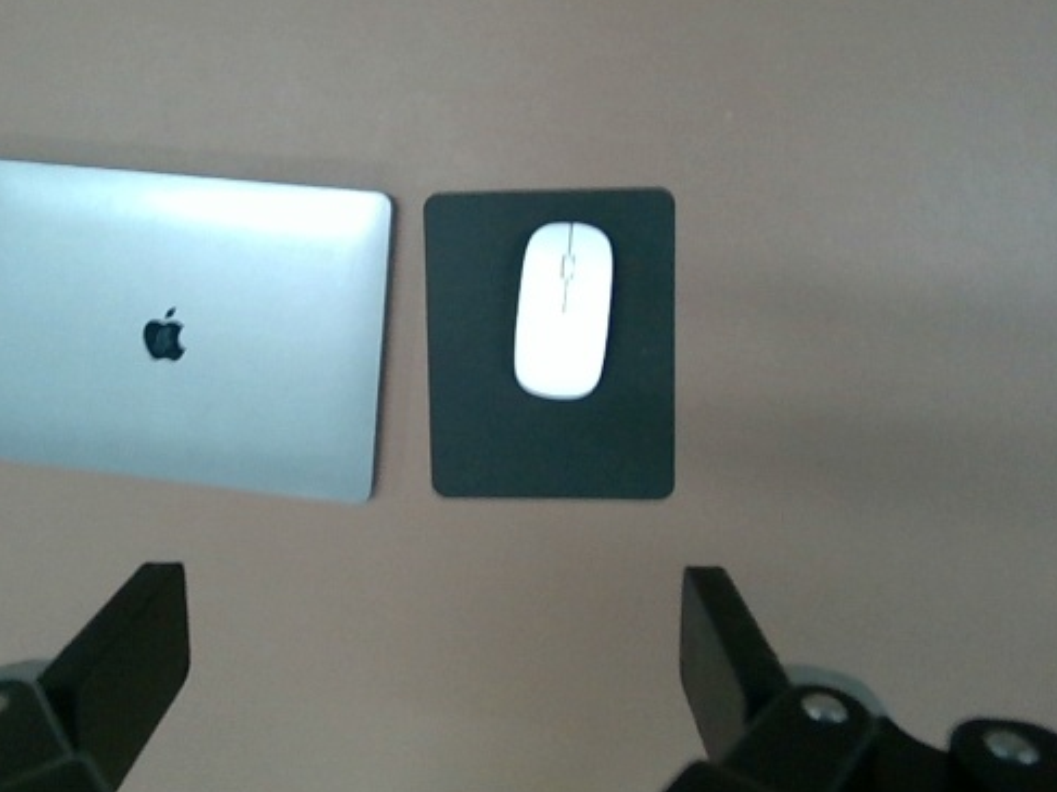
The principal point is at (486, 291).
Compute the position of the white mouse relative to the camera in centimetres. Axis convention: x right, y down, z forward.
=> 5.3, -2.0, 53.7
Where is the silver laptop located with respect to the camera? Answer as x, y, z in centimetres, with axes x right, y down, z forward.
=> -21.8, 2.4, 57.4
